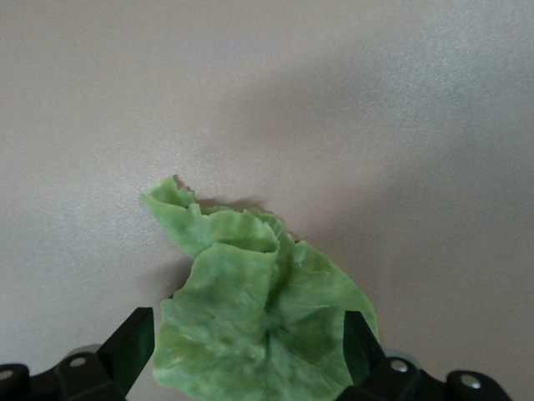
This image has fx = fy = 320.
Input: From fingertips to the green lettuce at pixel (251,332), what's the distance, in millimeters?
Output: 12
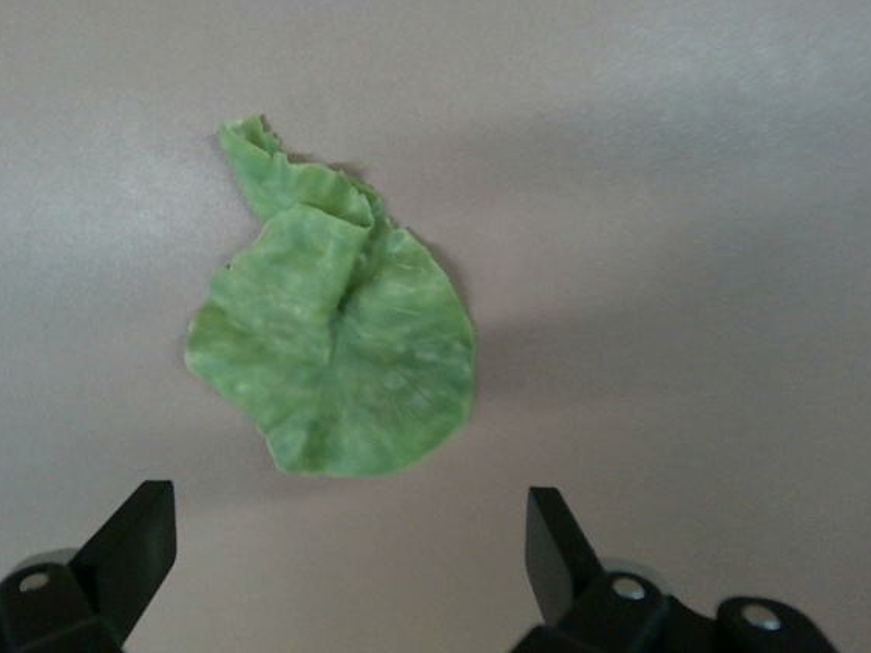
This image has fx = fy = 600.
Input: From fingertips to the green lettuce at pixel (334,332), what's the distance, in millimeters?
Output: 82
